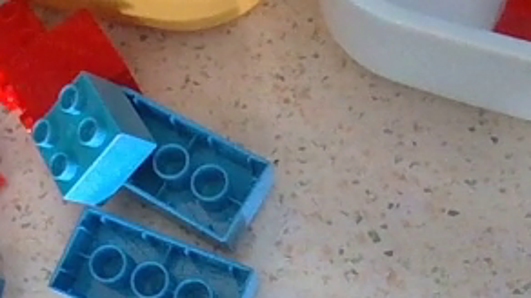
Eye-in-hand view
1. To reach the light blue lego seen at (179,293), which way would the small blue brick seen at (90,139) need to slide across the image, right or left?
Right.
2. In the frame, which way do you look from the small blue brick seen at (90,139) to find the light blue lego seen at (179,293): down or up?
Down.
3. Does the small blue brick seen at (90,139) span more than 2 cm in width?
Yep.
